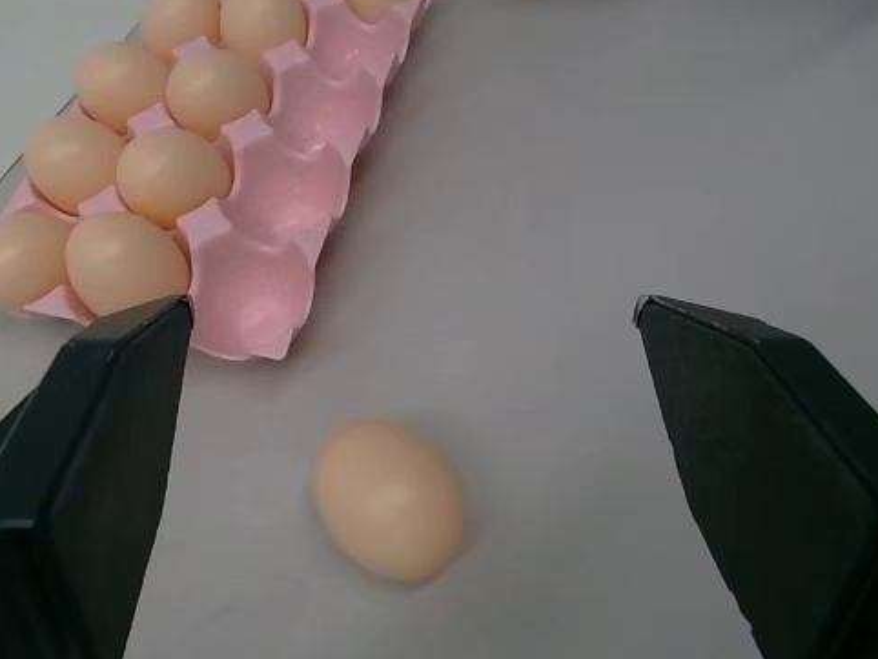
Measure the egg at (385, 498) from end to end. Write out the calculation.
Real size ≈ 4.6 cm
Endpoints: (323, 451), (457, 552)
Size in pixels = √((457 - 323)² + (552 - 451)²) = 168 px
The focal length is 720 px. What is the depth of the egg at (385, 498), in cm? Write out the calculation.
Depth = focal length · real size / size in pixels = 720 · 4.6 / 168 = 19.7 cm
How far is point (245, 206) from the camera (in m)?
0.280
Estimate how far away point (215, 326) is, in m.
0.258
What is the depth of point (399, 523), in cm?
19.2
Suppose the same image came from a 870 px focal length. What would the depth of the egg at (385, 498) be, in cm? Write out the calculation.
Depth = focal length · real size / size in pixels = 870 · 4.6 / 168 = 23.8 cm
